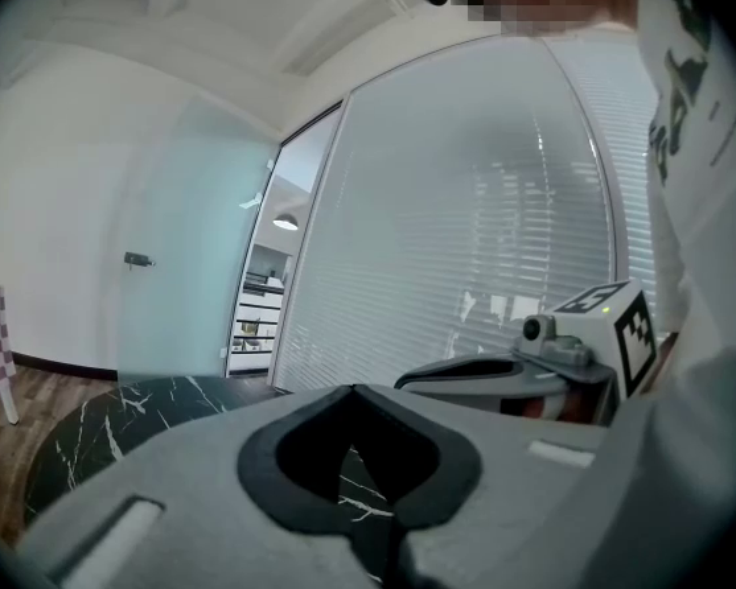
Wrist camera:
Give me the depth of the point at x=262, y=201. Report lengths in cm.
159.4

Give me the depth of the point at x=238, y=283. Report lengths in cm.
156.9

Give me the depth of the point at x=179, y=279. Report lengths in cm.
115.2

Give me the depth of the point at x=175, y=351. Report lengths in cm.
117.8

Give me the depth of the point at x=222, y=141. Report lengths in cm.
116.2

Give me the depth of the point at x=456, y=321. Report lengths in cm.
49.0

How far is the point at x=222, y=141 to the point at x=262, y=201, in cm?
64.2

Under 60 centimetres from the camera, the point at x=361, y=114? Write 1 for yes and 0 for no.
0

